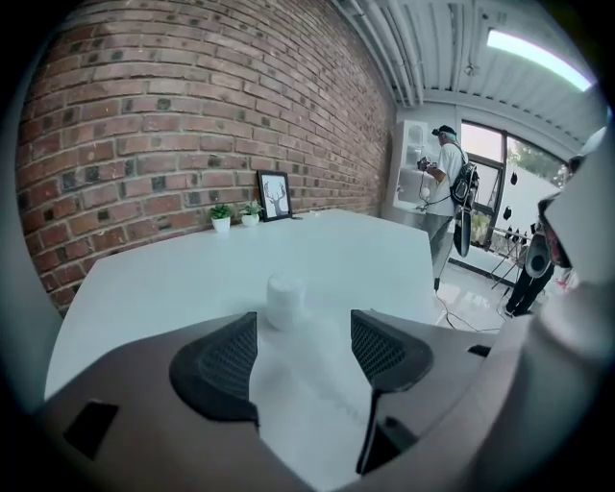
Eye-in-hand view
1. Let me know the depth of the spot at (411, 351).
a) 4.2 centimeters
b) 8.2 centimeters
a
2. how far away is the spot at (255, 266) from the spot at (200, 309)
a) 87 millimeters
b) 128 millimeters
b
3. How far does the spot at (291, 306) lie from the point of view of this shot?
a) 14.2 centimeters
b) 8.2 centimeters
a
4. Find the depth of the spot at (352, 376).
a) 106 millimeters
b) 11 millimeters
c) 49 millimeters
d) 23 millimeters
a
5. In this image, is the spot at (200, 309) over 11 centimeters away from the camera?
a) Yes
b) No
a
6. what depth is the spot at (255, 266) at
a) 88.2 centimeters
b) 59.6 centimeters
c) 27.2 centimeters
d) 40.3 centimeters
c
